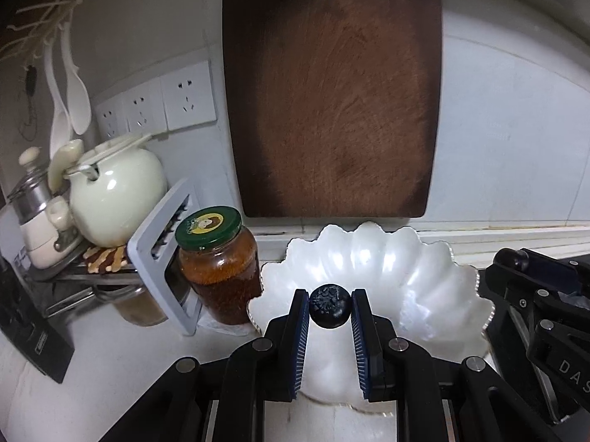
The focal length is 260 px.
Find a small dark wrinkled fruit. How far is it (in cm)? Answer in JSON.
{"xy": [330, 306], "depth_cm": 11.3}
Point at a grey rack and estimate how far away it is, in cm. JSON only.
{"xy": [160, 257], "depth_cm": 24.6}
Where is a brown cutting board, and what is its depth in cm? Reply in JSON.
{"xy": [333, 86], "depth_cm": 26.4}
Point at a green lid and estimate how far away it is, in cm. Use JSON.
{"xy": [208, 228], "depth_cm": 26.0}
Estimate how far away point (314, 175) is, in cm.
32.8
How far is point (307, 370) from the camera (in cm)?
24.3
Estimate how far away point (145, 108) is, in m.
0.28
